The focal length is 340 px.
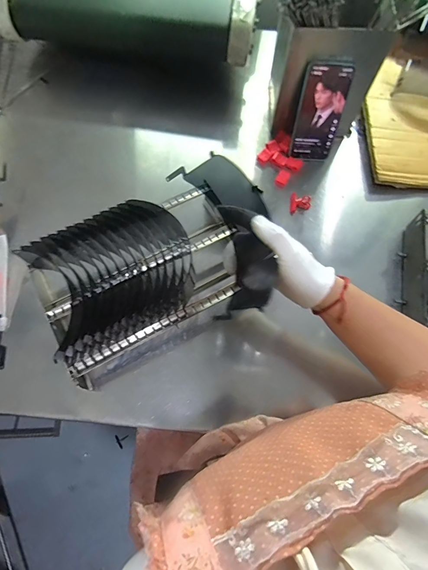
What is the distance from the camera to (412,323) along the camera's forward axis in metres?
0.39

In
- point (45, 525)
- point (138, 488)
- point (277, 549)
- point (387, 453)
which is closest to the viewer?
point (277, 549)

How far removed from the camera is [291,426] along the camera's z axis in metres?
0.29

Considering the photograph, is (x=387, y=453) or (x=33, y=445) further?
(x=33, y=445)

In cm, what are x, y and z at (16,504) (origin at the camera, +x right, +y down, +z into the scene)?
(-66.4, 73.8, 113.7)

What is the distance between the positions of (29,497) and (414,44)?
1647 millimetres

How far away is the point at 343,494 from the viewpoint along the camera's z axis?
21.5 centimetres

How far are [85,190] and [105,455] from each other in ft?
3.32

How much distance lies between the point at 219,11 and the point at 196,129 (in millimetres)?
199

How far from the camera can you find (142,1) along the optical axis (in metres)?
0.62

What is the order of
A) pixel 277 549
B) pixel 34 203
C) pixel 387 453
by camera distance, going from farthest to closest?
1. pixel 34 203
2. pixel 387 453
3. pixel 277 549

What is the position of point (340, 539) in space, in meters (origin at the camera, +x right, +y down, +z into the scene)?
(0.078, 0.158, 0.210)

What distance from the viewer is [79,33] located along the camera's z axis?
63.8 centimetres

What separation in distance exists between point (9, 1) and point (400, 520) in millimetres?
916

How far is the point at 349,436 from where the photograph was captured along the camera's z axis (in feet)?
0.85

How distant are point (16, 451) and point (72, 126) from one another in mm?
1121

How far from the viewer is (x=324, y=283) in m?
0.36

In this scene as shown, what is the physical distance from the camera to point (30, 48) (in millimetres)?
735

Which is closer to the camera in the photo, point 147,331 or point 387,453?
point 387,453

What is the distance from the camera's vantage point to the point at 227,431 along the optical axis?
0.45 metres

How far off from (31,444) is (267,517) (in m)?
1.25

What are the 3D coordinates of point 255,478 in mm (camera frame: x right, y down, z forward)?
(30, 140, 243)

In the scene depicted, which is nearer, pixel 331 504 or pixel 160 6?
pixel 331 504
